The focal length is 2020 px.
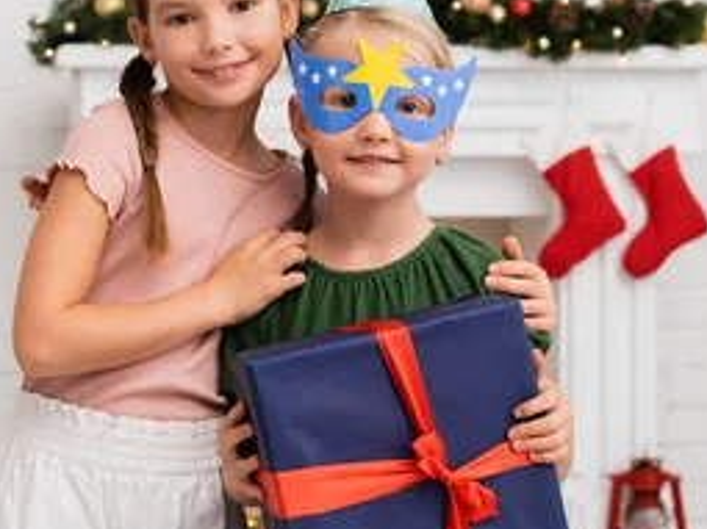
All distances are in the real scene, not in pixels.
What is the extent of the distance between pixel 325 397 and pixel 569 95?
2.28 metres

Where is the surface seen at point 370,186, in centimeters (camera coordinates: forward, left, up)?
(179, -1, 7)

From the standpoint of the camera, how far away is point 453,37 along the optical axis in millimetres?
3806

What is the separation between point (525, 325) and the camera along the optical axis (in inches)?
69.4

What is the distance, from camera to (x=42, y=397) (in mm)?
1883

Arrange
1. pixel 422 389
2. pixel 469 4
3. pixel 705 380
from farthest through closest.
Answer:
pixel 705 380 > pixel 469 4 > pixel 422 389

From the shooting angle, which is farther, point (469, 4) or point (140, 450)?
point (469, 4)

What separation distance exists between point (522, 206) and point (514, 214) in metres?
0.02

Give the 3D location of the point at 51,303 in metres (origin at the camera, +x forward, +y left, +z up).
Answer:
(1.78, 0.27, -0.03)

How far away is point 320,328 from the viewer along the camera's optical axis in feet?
5.90

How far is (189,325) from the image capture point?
5.86 ft

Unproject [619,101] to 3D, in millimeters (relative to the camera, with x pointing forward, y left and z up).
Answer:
(3862, -503, 311)

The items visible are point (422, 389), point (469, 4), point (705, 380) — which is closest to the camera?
point (422, 389)

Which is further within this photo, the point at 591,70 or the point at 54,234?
the point at 591,70

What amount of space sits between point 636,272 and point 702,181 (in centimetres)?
59

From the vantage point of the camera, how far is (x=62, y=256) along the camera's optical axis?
1.79 m

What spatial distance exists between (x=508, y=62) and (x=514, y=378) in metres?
2.16

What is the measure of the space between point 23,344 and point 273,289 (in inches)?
9.0

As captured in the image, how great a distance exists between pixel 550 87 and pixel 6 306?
1.18 meters

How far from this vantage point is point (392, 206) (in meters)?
1.83

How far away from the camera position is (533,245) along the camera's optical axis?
3.94m

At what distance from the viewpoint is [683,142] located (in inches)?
153

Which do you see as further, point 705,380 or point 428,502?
point 705,380
